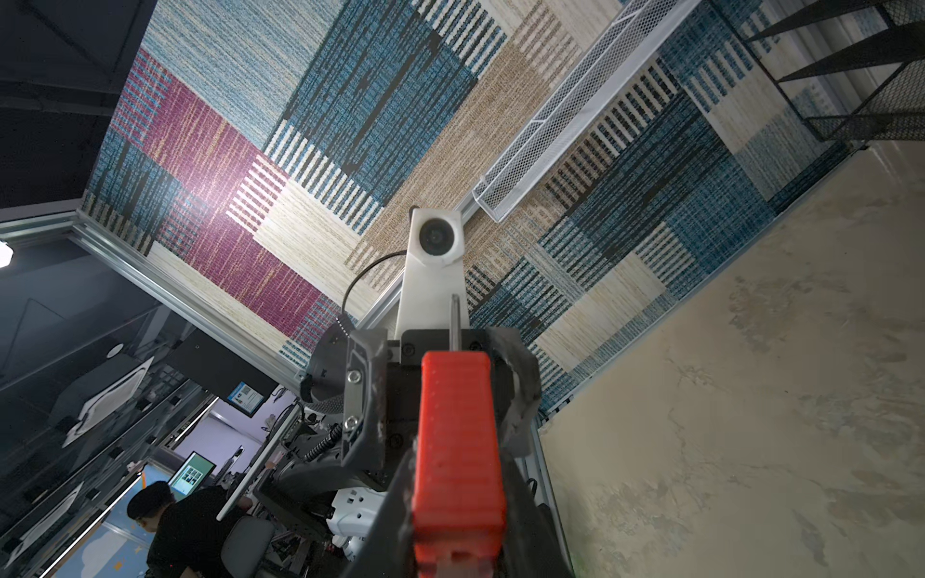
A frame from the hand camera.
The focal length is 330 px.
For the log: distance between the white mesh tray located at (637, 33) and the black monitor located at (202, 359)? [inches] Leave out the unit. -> 40.2
